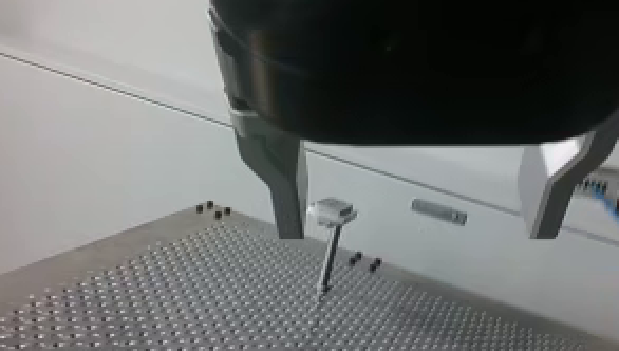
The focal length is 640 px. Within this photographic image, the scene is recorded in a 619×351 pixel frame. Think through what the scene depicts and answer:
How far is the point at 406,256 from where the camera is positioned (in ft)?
4.471

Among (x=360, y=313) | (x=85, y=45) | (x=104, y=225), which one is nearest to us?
(x=360, y=313)

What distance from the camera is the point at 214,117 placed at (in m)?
1.489

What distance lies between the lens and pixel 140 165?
62.54 inches

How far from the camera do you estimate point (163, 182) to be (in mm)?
1573

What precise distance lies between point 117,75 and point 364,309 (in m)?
1.146

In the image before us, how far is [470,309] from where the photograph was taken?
0.802 m

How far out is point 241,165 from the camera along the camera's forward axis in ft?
4.853

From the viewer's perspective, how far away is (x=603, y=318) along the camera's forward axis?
1.224 m

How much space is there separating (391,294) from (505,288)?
0.585 metres

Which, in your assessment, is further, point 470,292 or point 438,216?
point 438,216

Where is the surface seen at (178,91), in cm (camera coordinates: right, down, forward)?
(-31.6, -20.2, 160.9)

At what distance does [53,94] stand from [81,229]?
342mm

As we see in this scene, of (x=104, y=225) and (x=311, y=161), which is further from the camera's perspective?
(x=104, y=225)

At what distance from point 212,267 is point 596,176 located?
0.467 meters

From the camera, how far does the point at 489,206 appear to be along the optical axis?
1.282 meters

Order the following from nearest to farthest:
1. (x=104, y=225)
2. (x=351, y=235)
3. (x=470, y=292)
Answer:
1. (x=470, y=292)
2. (x=351, y=235)
3. (x=104, y=225)

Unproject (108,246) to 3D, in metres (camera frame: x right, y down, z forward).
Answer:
(-0.228, 0.081, 0.756)

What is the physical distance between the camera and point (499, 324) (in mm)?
777

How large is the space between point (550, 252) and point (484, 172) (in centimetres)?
24.1

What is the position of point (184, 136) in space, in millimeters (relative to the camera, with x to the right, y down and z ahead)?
(-287, -90, 1524)

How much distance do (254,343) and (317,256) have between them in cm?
27.2

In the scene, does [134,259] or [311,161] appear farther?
[311,161]
